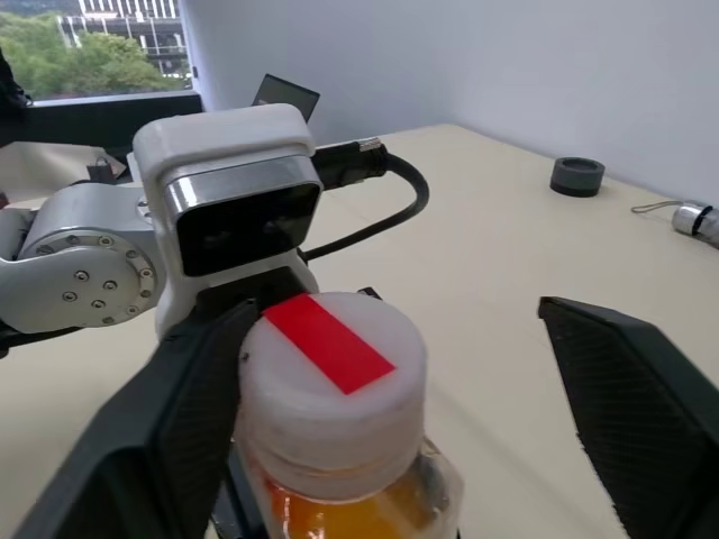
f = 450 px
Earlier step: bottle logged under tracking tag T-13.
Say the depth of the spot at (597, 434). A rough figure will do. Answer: ~8 centimetres
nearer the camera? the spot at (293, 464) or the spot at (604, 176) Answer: the spot at (293, 464)
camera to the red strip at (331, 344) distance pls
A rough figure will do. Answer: ~10 centimetres
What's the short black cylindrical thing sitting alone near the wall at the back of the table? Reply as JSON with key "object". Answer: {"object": "roll of black tape"}
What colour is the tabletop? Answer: Cream / pale beige
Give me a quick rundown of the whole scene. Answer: A pale table stands against a plain wall, with a white and silver robot arm reaching in from the left and a capped bottle close to the camera. Dark gripper fingers show at the lower left and right, and a few small items sit further back on the table. A window at the top left looks out on trees and a building.
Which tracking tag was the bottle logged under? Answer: The bottle was logged under tag T-13.
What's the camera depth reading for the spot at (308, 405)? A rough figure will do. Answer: ~8 centimetres
